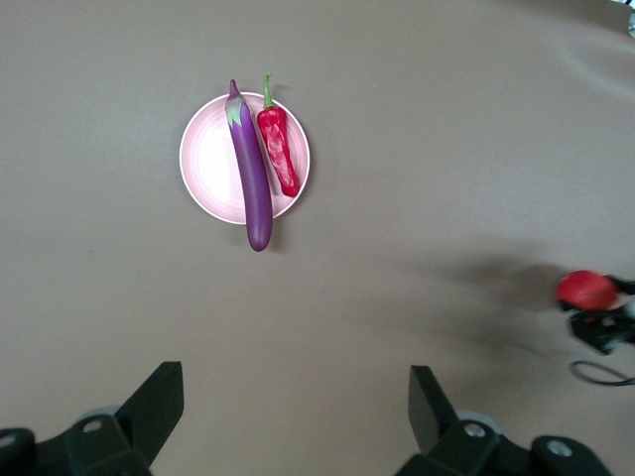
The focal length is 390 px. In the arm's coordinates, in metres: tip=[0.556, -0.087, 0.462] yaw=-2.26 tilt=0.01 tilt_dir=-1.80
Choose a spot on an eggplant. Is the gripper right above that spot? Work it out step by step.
Eggplant: pixel (251, 169)
Where the gripper would land: (312, 256)
Offset right in the image ~ -0.083 m
Offset up in the image ~ 0.137 m
Image right, in the arm's axes = (cos(yaw), sin(yaw)) = (cos(-2.26), sin(-2.26)) = (-0.636, -0.772)
Image up, in the arm's axes = (-sin(yaw), cos(yaw)) = (0.772, -0.636)
Move = offset right * image right + offset up * image up = -0.083 * (-0.636, -0.772) + 0.137 * (0.772, -0.636) = (0.159, -0.023) m
Target = tip + move = (0.556, -0.087) + (0.159, -0.023) = (0.715, -0.110) m
Length of the move = sqrt(0.159**2 + (-0.023)**2) = 0.161 m
Lined up (within 0.02 m)? 0.161 >= 0.02, so no
